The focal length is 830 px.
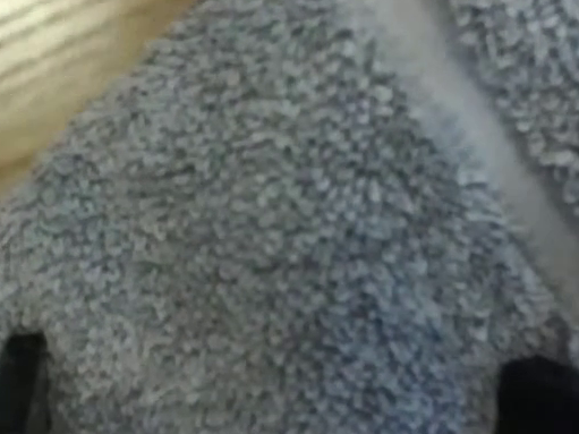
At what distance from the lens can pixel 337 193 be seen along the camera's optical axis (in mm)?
151

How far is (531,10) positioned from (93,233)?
0.274ft

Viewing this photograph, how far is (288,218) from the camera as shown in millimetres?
151

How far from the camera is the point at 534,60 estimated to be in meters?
0.149

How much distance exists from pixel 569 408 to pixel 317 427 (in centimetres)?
4.1

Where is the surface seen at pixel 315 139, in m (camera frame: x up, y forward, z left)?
(0.013, 0.151, -0.004)

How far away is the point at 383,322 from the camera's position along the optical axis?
0.501 ft

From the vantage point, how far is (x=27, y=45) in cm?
15.1

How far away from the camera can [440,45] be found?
5.95 inches

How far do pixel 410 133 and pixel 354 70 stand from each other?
0.015 m

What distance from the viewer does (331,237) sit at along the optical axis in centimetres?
15.1

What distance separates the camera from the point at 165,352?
15.3cm

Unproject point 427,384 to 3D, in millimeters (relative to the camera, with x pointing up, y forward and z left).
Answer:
(-30, 154, -24)

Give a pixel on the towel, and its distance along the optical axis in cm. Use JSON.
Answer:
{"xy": [228, 220], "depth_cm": 15.1}

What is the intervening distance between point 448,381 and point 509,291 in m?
0.019
